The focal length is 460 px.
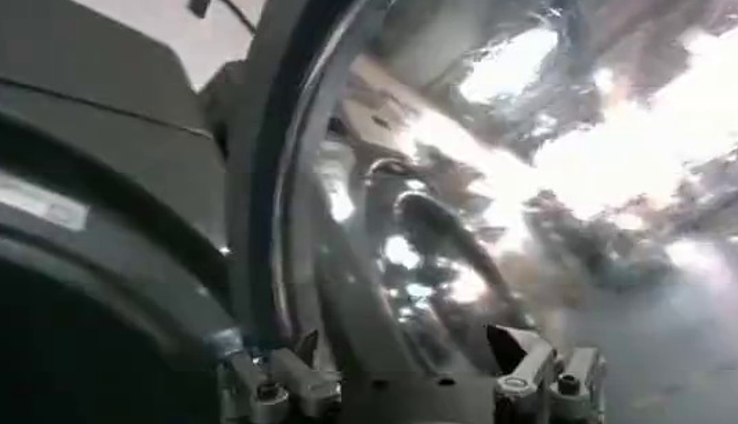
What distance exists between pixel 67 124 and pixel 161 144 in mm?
88

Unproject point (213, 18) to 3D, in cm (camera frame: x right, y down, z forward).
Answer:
(-82.0, -102.1, 248.8)

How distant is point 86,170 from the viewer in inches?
14.93

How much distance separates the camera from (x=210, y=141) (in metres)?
0.53

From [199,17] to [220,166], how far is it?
2.22 m

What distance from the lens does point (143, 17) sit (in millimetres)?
2098

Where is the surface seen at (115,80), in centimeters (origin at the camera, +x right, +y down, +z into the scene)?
(-24.7, -12.8, 45.9)

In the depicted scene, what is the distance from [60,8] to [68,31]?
0.03m

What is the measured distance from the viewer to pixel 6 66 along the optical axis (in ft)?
1.21

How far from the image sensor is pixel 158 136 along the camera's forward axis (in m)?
0.46

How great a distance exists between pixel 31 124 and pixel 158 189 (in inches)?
3.97

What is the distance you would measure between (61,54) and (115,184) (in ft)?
0.45

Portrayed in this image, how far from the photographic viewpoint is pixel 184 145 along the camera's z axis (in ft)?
1.60

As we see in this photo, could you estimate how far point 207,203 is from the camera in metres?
0.46

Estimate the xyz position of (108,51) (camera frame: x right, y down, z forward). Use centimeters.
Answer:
(-26.2, -16.1, 47.5)

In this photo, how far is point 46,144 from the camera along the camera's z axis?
0.36m

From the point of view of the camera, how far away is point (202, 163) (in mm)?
495
